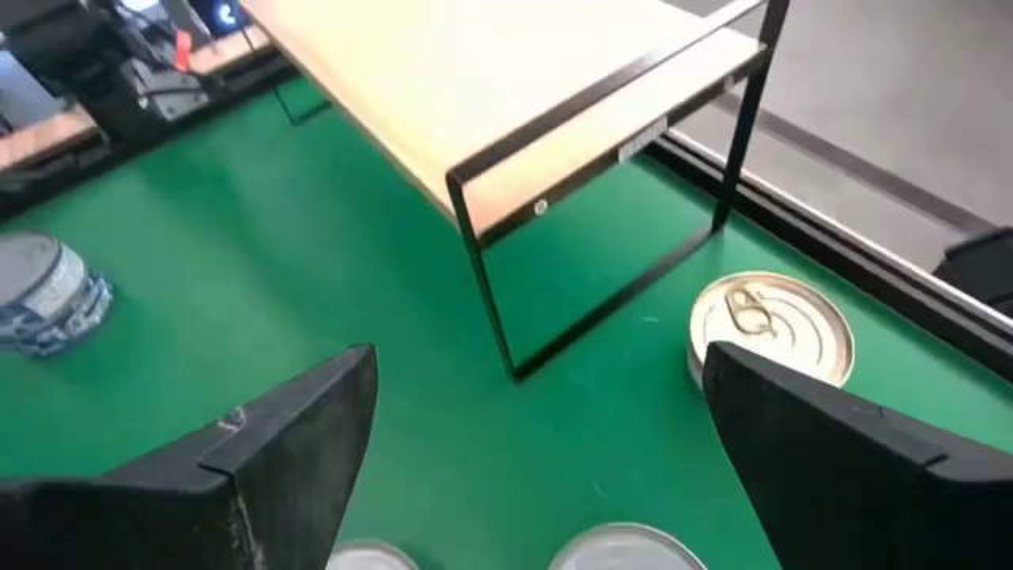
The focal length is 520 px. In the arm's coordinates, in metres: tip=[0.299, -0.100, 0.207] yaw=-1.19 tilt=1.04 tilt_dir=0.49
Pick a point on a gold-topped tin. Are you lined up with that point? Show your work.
Gold-topped tin: pixel (773, 330)
Where the gripper would land if lowered vertically: (592, 550)
Gap right in the image ≈ 0.111 m
Gap up in the image ≈ 0.105 m
Image right, in the arm's axes = (cos(yaw), sin(yaw)) = (cos(-1.19), sin(-1.19)) = (0.372, -0.928)
Image up, in the arm's axes = (-sin(yaw), cos(yaw)) = (0.928, 0.372)
Move = gap right × image right + gap up × image up = 0.111 × (0.372, -0.928) + 0.105 × (0.928, 0.372) = (0.139, -0.064) m
Target = tip + move = (0.299, -0.100) + (0.139, -0.064) = (0.438, -0.164) m
Length of the move = √(0.139² + (-0.064)²) = 0.153 m
Lined up (within 0.02 m)? 0.153 ≥ 0.02, so no
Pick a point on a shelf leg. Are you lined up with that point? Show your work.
Shelf leg: pixel (481, 277)
Where the gripper would land if lowered vertically: (592, 550)
Gap right in the image ≈ -0.038 m
Gap up in the image ≈ 0.104 m
Image right, in the arm's axes = (cos(yaw), sin(yaw)) = (cos(-1.19), sin(-1.19)) = (0.372, -0.928)
Image up, in the arm's axes = (-sin(yaw), cos(yaw)) = (0.928, 0.372)
Move = gap right × image right + gap up × image up = -0.038 × (0.372, -0.928) + 0.104 × (0.928, 0.372) = (0.082, 0.074) m
Target = tip + move = (0.299, -0.100) + (0.082, 0.074) = (0.381, -0.026) m
Length of the move = √(0.082² + 0.074²) = 0.110 m
Lined up (within 0.02 m)? 0.110 ≥ 0.02, so no
